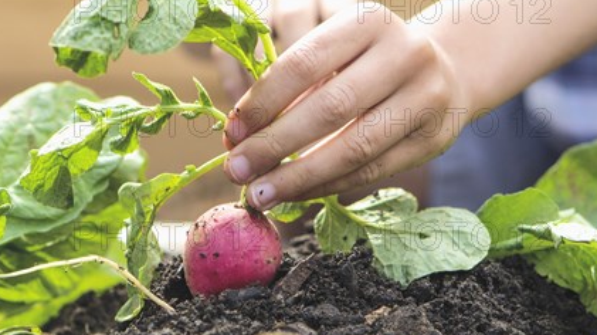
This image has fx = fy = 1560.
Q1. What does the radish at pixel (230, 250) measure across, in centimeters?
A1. About 3.6 centimeters.

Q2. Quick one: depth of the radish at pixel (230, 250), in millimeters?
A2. About 556 millimeters.

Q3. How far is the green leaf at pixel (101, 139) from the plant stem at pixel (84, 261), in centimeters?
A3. About 4.4 centimeters.

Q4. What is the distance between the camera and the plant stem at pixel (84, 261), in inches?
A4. About 21.6 inches.

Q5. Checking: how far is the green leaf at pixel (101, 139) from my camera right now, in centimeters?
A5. About 55.1 centimeters.

